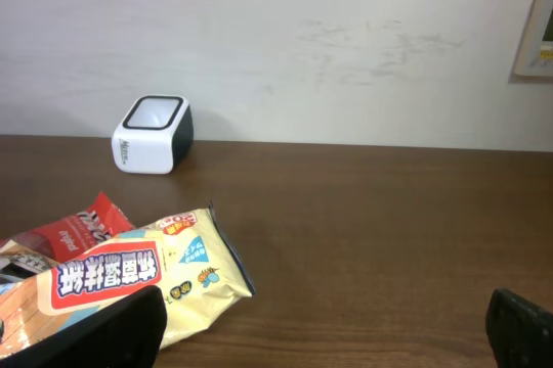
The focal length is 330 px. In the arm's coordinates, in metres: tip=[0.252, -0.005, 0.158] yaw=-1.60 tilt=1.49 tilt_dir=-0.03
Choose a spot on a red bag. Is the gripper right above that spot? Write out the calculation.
Red bag: at (62, 239)
Where the gripper would land: below the picture
Error right in the picture ≈ -0.246 m
Error up in the picture ≈ 0.179 m
Picture right, in the arm's axes = (cos(yaw), sin(yaw)) = (cos(-1.60), sin(-1.60)) = (-0.029, -1.000)
Picture up, in the arm's axes = (-sin(yaw), cos(yaw)) = (1.000, -0.029)
Move = error right × picture right + error up × picture up = -0.246 × (-0.029, -1.000) + 0.179 × (1.000, -0.029) = (0.186, 0.241) m
New position = tip + move = (0.252, -0.005) + (0.186, 0.241) = (0.438, 0.236) m
Length of the move = √(0.186² + 0.241²) = 0.304 m
Lined up (within 0.02 m)? 0.304 ≥ 0.02, so no
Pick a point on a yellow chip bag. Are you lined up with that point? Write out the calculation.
Yellow chip bag: at (174, 255)
Where the gripper would land: below the picture
Error right in the picture ≈ -0.130 m
Error up in the picture ≈ 0.155 m
Picture right, in the arm's axes = (cos(yaw), sin(yaw)) = (cos(-1.60), sin(-1.60)) = (-0.029, -1.000)
Picture up, in the arm's axes = (-sin(yaw), cos(yaw)) = (1.000, -0.029)
Move = error right × picture right + error up × picture up = -0.130 × (-0.029, -1.000) + 0.155 × (1.000, -0.029) = (0.159, 0.126) m
New position = tip + move = (0.252, -0.005) + (0.159, 0.126) = (0.411, 0.121) m
Length of the move = √(0.159² + 0.126²) = 0.203 m
Lined up (within 0.02 m)? 0.203 ≥ 0.02, so no
